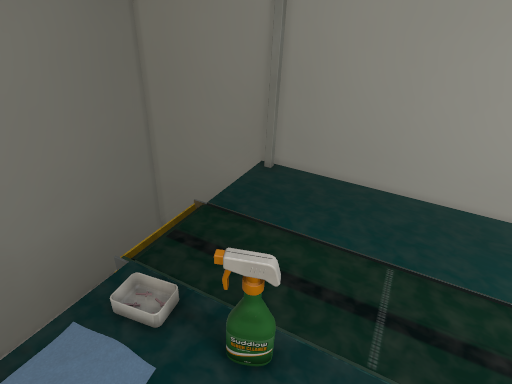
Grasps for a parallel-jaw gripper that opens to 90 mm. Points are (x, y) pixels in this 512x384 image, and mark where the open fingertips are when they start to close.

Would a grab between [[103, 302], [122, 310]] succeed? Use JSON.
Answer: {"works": false, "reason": "finger_hits_object"}

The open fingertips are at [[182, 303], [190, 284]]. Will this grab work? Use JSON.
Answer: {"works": false, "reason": "slips"}

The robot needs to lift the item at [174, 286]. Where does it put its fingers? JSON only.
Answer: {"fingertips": [[100, 319], [146, 302]]}

